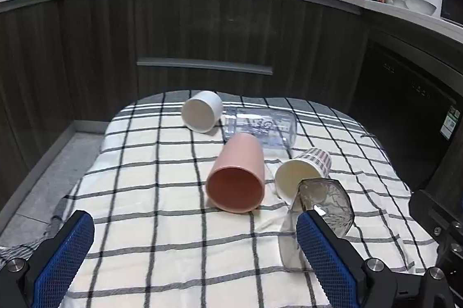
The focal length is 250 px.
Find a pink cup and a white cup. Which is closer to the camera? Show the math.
Pink cup: at (235, 180), depth ~ 32.8 cm
White cup: at (201, 112), depth ~ 46.0 cm
Compare the depths: 32.8 < 46.0
Closer to the camera: pink cup
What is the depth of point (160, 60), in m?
1.05
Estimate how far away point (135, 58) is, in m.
1.06
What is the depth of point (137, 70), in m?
1.09
